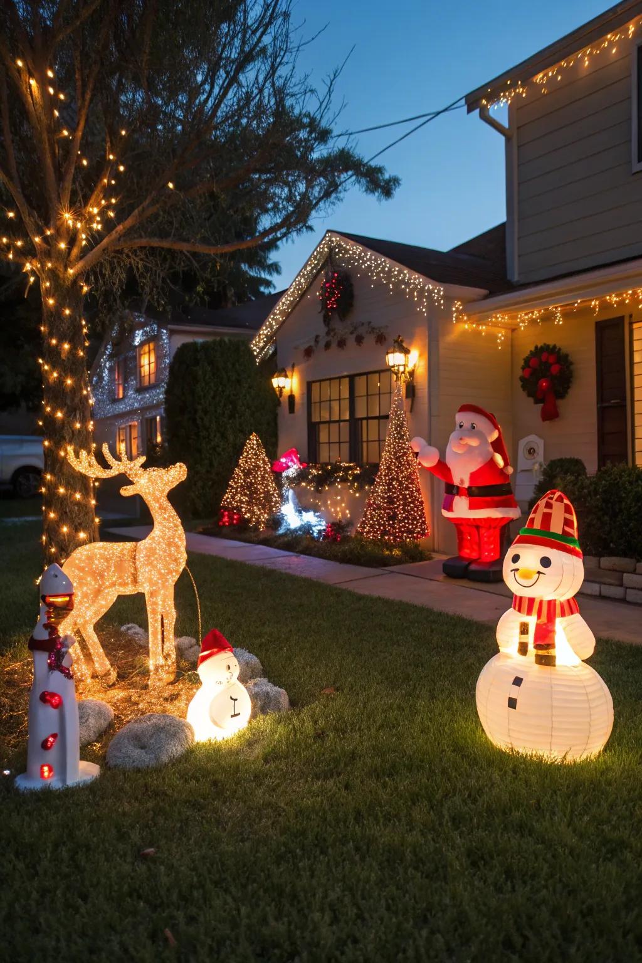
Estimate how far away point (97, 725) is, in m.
4.039
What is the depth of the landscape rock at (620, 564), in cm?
714.1
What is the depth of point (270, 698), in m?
4.297
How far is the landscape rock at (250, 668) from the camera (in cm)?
485.5
